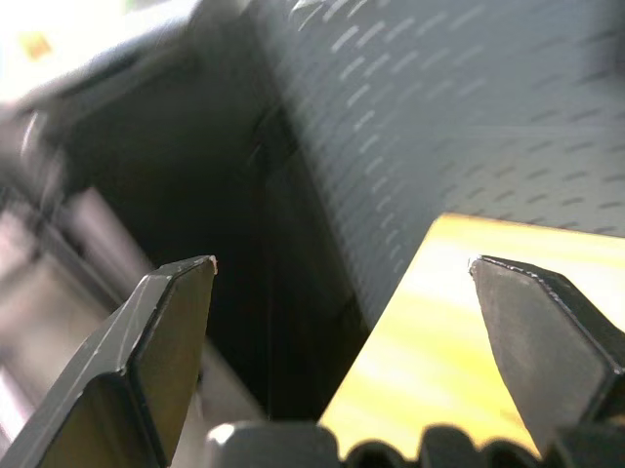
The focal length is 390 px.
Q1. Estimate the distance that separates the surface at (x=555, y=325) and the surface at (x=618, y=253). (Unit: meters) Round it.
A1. Roughly 0.27 m.

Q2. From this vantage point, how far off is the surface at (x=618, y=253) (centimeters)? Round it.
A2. That's 28 cm.

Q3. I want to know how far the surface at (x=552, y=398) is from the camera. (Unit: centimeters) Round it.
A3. I'd estimate 7 cm.

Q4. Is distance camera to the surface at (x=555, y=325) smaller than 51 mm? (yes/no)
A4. No.

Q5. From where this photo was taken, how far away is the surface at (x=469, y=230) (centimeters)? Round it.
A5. 34 cm from the camera.

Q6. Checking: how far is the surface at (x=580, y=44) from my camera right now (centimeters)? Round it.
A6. Its depth is about 23 cm.

